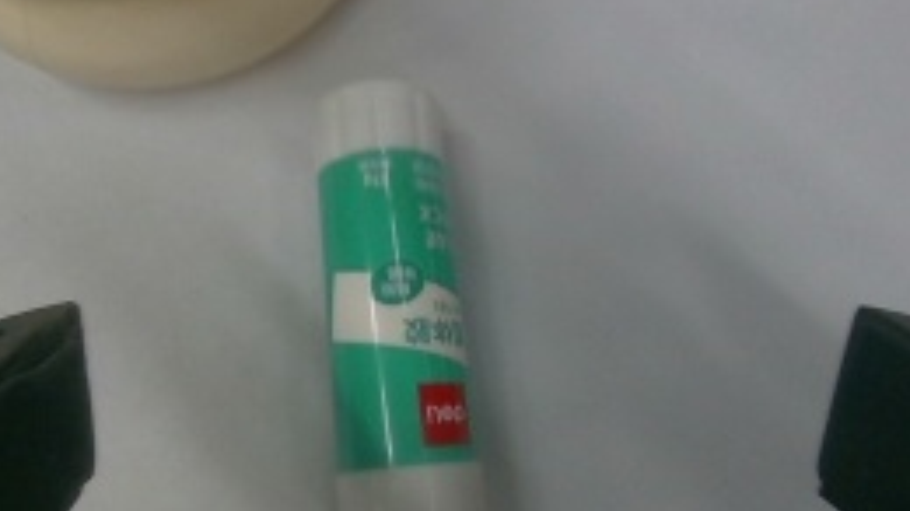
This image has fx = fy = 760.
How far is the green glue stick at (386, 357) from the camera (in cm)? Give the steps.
Actual size ≈ 2.2 cm
Edges: (334, 361), (463, 352)
Apparent size = √((463 - 334)² + (361 - 352)²) = 129 px
Depth = focal length × actual size / apparent size = 760 × 2.2 / 129 = 13.0 cm
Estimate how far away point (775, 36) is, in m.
0.168
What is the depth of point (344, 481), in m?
0.128
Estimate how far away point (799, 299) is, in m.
0.154
